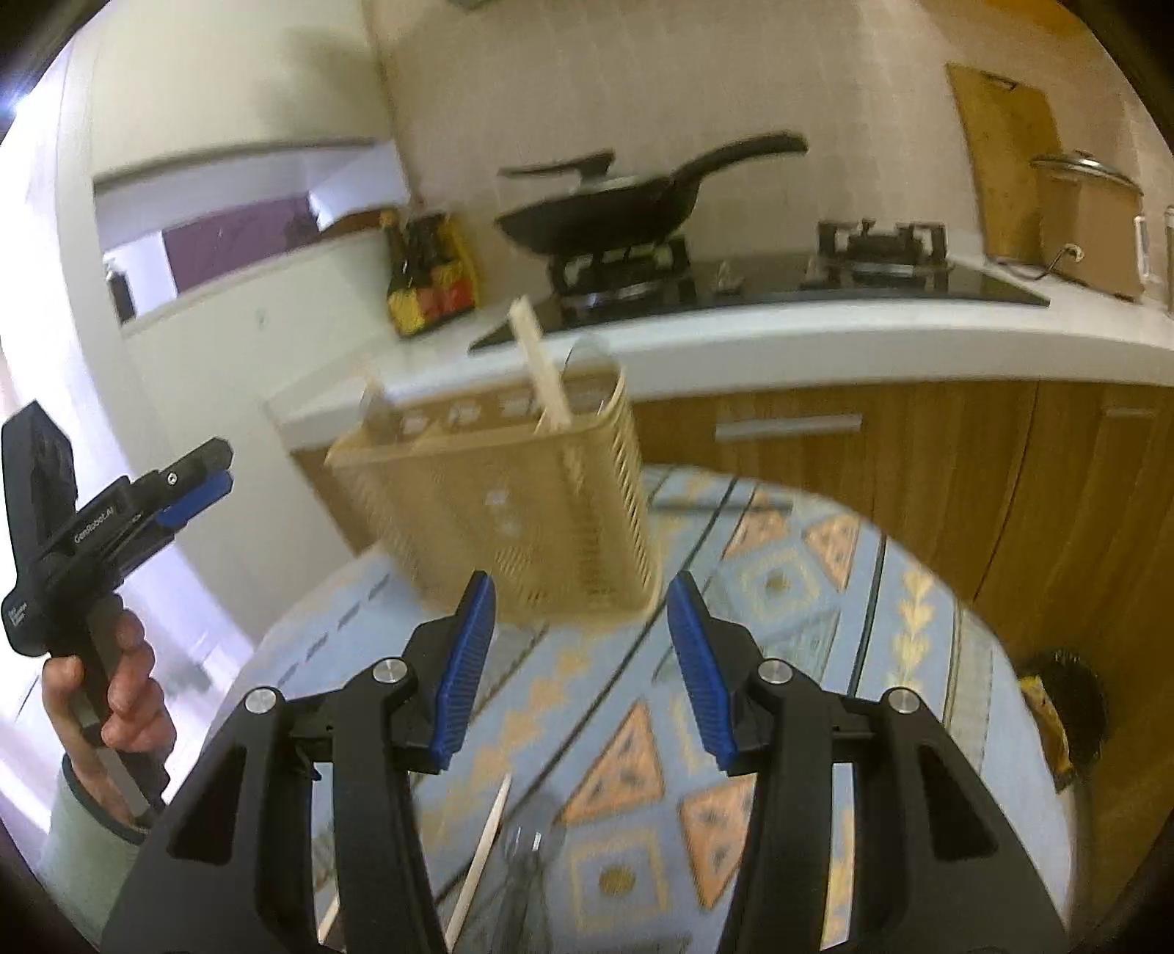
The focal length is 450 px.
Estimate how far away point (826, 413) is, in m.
0.373
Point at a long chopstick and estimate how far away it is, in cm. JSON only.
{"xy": [503, 793], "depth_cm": 19.5}
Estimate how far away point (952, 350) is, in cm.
28.8
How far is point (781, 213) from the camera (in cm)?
73.2
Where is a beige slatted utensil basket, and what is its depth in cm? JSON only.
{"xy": [467, 481], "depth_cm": 23.1}
